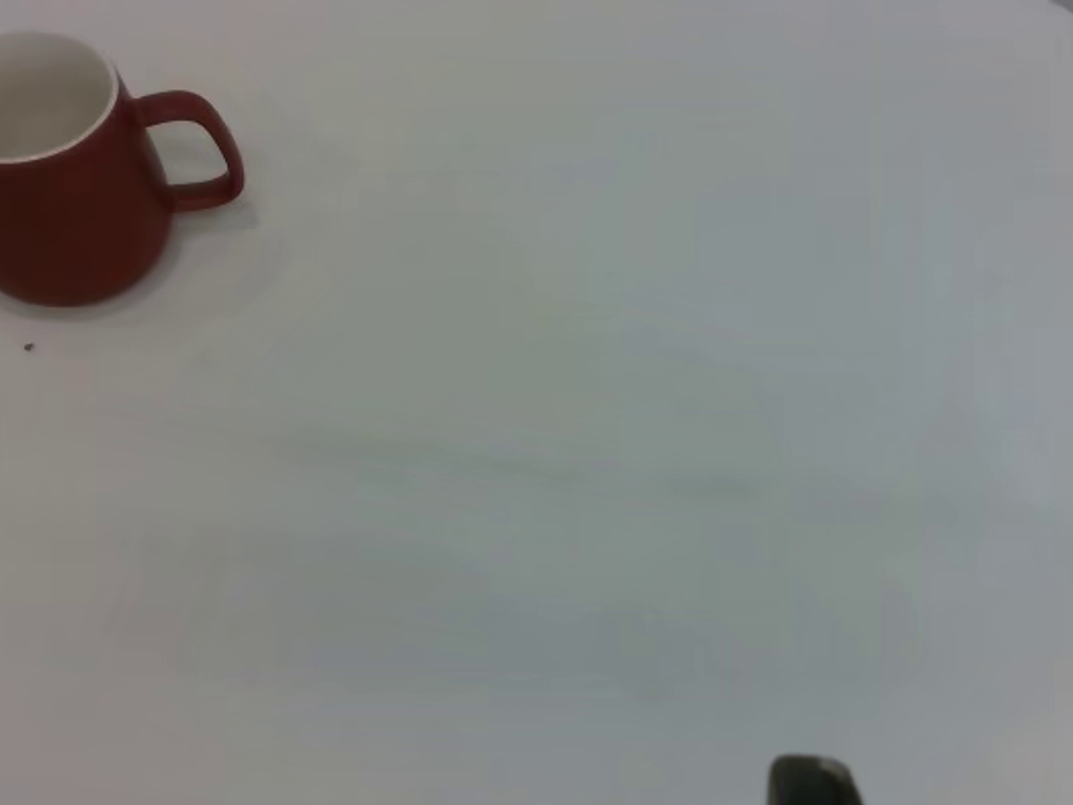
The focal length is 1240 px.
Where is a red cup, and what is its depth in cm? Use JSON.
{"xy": [58, 185], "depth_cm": 49.4}
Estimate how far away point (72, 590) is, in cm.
49.3
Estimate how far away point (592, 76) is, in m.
0.656
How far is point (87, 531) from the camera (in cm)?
50.6
